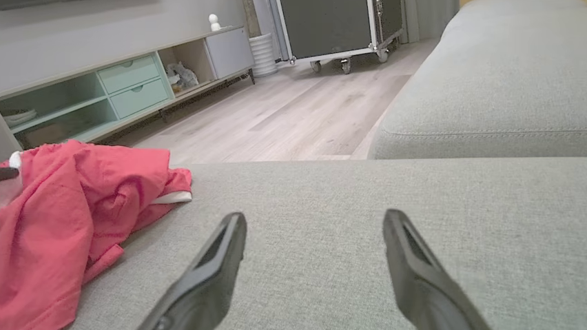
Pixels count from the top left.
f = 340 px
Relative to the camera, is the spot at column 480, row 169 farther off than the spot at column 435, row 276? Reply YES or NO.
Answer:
YES
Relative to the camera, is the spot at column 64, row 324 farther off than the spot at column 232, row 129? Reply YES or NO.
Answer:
NO
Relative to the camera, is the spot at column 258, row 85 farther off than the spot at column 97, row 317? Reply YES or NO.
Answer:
YES
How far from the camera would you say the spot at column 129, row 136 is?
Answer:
~242.1 cm
